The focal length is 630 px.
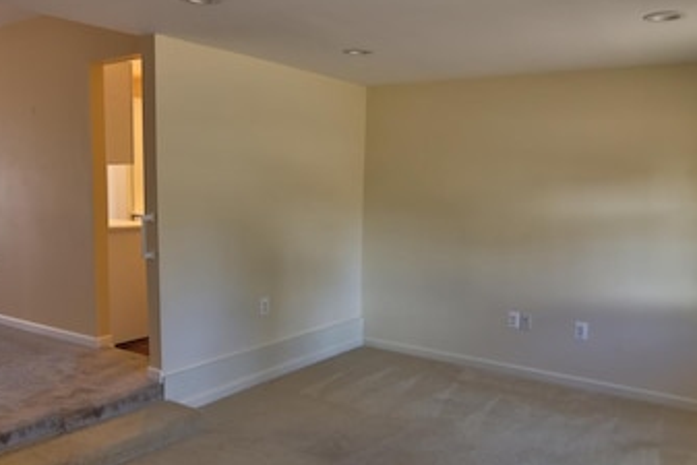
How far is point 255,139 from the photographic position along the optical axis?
14.2ft

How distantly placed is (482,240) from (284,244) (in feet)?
4.97

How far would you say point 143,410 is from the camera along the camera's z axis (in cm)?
354

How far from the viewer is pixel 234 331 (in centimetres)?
427

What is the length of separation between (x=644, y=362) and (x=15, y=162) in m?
4.79

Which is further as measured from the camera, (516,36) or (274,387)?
(274,387)

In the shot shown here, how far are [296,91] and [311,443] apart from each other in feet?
8.28

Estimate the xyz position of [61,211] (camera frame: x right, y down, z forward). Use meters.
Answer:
(-2.12, -0.15, 4.49)

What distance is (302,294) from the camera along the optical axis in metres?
4.89

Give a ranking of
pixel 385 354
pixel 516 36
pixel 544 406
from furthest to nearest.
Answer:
pixel 385 354 → pixel 544 406 → pixel 516 36

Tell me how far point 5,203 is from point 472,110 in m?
3.73

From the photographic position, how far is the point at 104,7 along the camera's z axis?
9.59ft

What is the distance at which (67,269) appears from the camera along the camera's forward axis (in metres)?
4.49

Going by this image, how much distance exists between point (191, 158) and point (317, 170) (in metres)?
1.33

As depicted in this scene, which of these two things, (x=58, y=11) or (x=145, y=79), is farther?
(x=145, y=79)

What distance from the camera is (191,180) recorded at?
3828 millimetres

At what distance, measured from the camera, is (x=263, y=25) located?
131 inches

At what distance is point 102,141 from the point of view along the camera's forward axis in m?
4.33

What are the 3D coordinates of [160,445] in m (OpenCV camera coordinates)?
(-1.03, 1.17, 3.32)

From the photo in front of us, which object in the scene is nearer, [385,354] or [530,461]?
[530,461]

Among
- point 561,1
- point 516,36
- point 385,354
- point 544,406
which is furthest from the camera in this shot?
point 385,354

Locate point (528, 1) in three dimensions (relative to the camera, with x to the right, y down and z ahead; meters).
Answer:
(0.75, -0.98, 2.86)

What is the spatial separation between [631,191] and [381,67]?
1845mm
